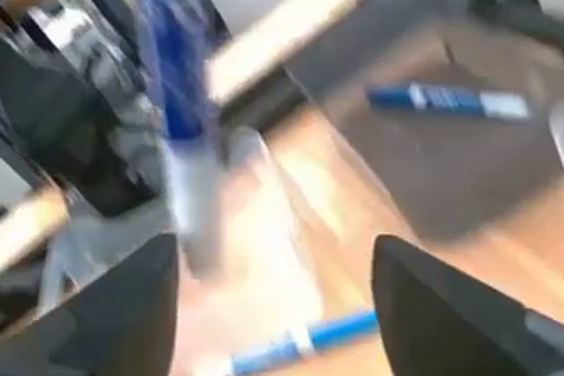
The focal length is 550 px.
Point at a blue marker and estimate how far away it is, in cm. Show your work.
Pixel: (429, 99)
Opposite edges: (368, 93), (527, 107)
Size in pixels = sqrt((527 - 368)^2 + (107 - 93)^2) = 160 px
Real size: about 13.2 cm
Distance = focal length * real size / size in pixels = 550 * 13.2 / 160 = 45.4 cm
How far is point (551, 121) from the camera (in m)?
0.39
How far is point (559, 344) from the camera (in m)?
0.06
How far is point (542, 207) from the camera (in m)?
0.35
